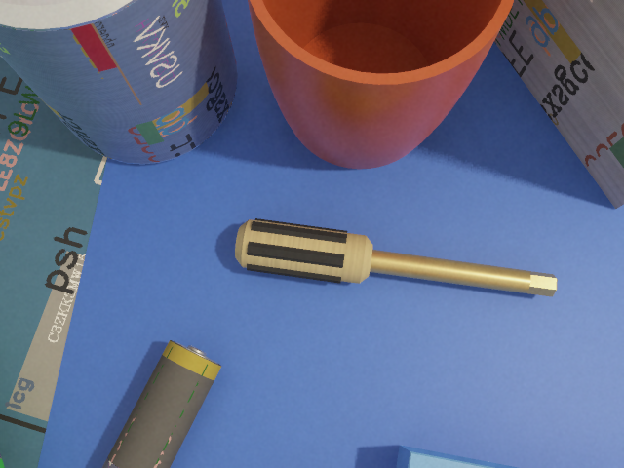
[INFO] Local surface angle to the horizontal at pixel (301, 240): 8°
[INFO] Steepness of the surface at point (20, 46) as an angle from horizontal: 90°
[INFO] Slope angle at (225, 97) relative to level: 90°
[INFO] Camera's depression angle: 77°
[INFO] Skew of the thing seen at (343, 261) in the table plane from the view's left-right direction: 8°
